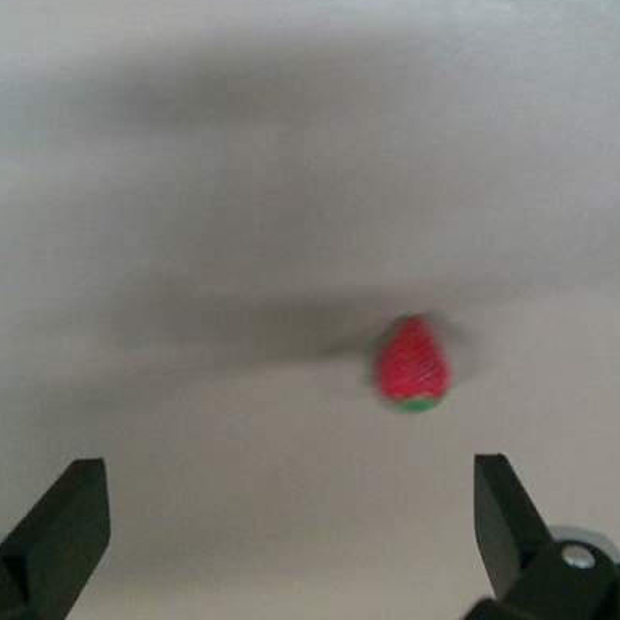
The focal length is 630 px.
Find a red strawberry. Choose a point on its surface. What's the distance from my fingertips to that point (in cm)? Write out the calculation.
Where the fingertips would meet: pixel (293, 463), depth ≈ 16.4 cm
Red strawberry: pixel (414, 371), depth ≈ 24.5 cm
Forward = object depth - fingertip depth = 24.5 - 16.4 = 8.1 cm
Right of the fingertips ≈ 4.2 cm
Down from the fingertips ≈ -0.7 cm
Straight-line distance = sqrt(forward^2 + right^2 + down^2) = sqrt(8.1^2 + 4.2^2 + (-0.7)^2) = 9.2 cm
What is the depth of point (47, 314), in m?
0.27
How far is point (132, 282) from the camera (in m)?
0.26
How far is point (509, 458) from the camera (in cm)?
28.3
